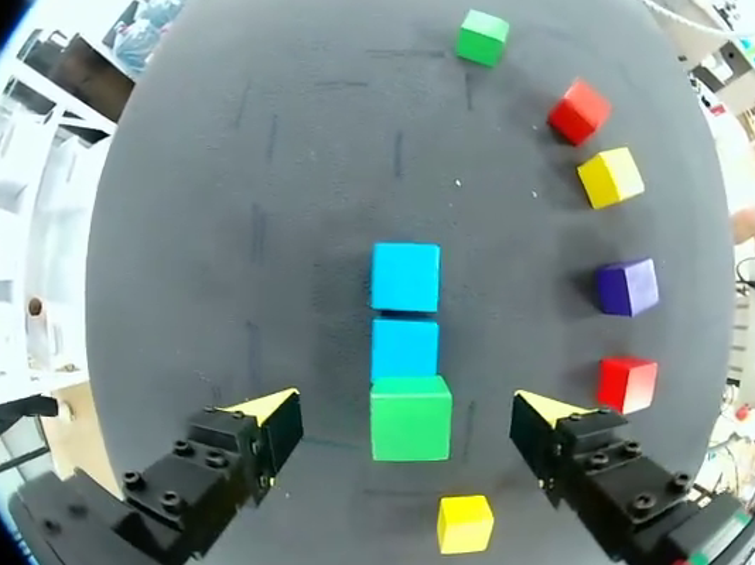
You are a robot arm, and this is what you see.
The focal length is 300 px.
I'm about to grab the small light-blue plastic-looking cube near (x=406, y=266). How wide is it? approx. 3.0 cm
Give me the range from the camera to the small light-blue plastic-looking cube near (x=406, y=266). approx. 13.5 cm
Which is at a greater distance from the camera, the green cube near (x=409, y=406) or the yellow cube near (x=610, y=177)? the yellow cube
